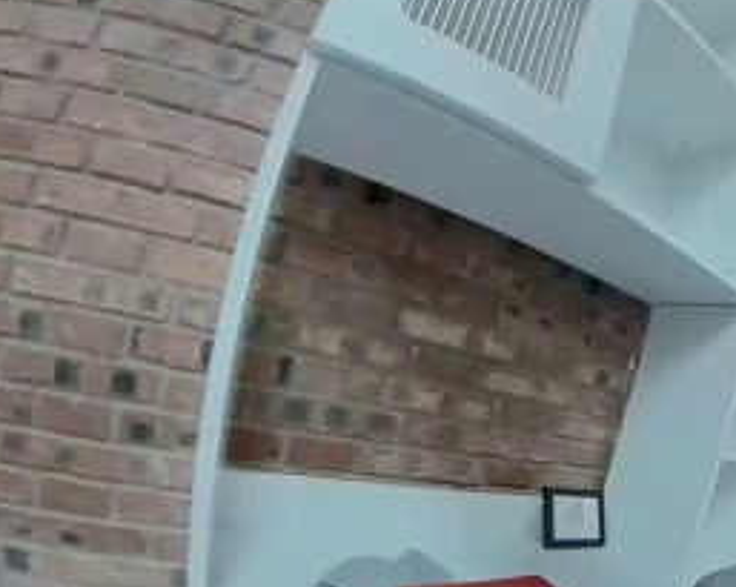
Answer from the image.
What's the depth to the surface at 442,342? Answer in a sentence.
Its depth is about 71.5 cm.
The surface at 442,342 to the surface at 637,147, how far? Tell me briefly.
54.3 cm
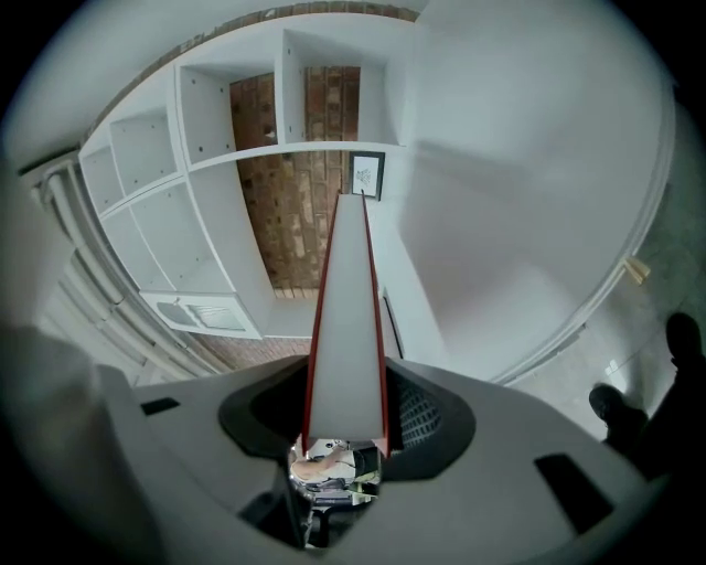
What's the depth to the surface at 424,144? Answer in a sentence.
Its depth is about 21.8 cm.
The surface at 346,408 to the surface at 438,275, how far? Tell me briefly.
20.3 cm
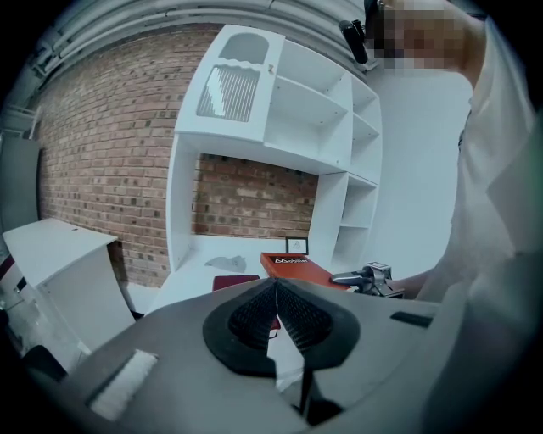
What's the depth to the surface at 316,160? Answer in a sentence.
Its depth is about 48.7 cm.
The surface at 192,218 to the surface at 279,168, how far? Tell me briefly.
59.3 cm
